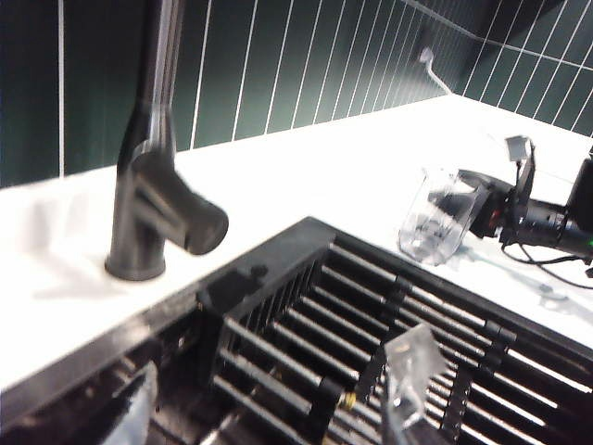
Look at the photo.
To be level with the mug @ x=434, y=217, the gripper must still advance 38.0 centimeters.
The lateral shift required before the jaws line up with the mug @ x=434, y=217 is 16.0 centimeters to the right.
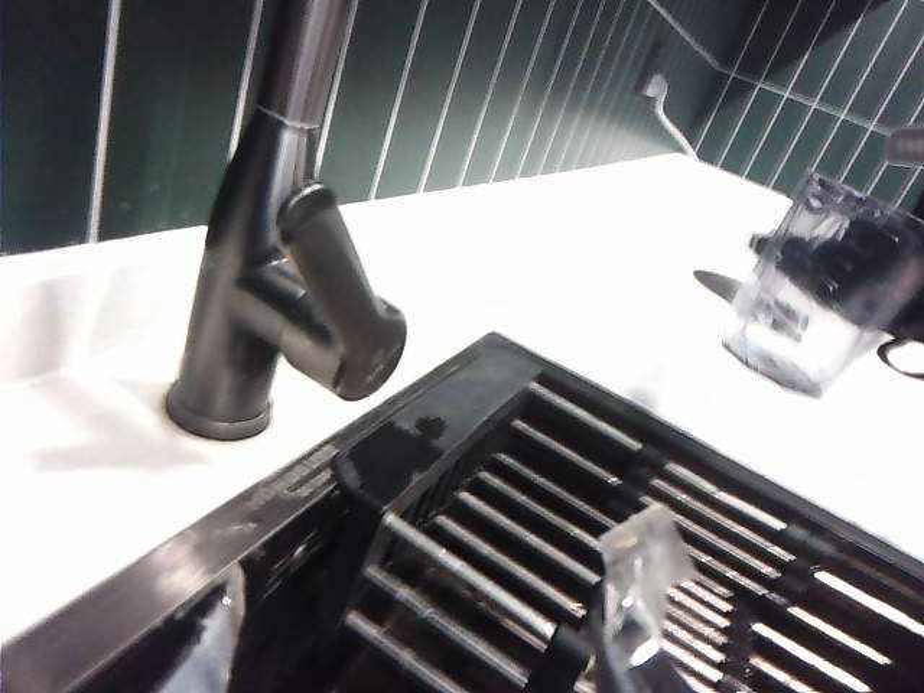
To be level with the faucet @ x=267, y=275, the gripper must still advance 17.8 centimeters.
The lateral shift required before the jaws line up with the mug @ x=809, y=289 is 19.0 centimeters to the right.
